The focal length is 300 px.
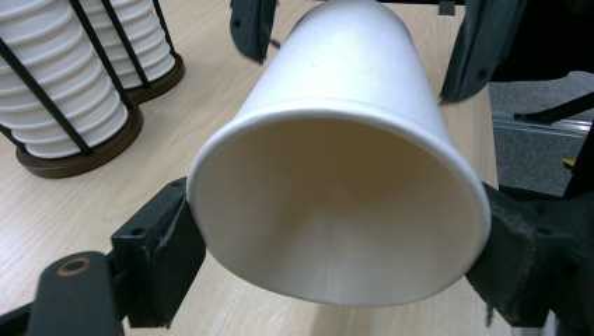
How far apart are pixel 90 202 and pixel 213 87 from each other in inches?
6.46

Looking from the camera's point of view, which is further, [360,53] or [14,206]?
[14,206]

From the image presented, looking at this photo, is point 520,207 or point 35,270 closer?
point 520,207

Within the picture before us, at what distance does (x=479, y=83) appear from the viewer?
0.348 ft

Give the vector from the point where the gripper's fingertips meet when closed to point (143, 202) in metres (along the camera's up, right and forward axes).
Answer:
(-0.019, -0.124, 0.113)

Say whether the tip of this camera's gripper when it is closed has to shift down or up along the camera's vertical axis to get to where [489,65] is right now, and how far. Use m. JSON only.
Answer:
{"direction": "up", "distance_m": 0.042}

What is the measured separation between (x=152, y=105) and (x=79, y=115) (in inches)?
3.35

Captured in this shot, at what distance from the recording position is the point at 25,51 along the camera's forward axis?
194mm

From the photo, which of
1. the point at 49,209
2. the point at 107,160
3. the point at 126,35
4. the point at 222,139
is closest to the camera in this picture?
the point at 222,139

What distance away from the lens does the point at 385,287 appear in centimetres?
8.9

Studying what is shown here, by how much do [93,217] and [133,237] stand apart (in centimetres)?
19.2

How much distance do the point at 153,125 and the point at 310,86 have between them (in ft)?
0.875

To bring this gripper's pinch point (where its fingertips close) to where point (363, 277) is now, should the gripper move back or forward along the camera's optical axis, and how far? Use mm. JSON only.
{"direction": "back", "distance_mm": 19}

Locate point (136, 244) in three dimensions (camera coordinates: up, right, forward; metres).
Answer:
(-0.017, -0.034, 0.065)

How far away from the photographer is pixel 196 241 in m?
0.088

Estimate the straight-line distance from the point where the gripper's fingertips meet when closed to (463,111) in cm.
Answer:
21.1

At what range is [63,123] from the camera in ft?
0.735

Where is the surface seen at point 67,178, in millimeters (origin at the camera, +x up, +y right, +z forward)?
(-9, -189, 250)

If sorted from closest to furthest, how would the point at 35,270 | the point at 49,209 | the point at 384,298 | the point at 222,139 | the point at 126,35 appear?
the point at 222,139 < the point at 384,298 < the point at 35,270 < the point at 49,209 < the point at 126,35

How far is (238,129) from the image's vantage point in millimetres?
63

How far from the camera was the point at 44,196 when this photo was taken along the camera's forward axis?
23.8 cm

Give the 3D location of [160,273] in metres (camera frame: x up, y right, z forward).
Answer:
(-0.025, -0.032, 0.070)

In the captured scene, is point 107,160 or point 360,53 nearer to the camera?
point 360,53

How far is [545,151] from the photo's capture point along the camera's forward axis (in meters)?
1.047

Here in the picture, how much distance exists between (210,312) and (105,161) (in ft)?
0.554

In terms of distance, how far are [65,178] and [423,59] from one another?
0.361 m

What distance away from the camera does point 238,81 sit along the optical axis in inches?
12.99
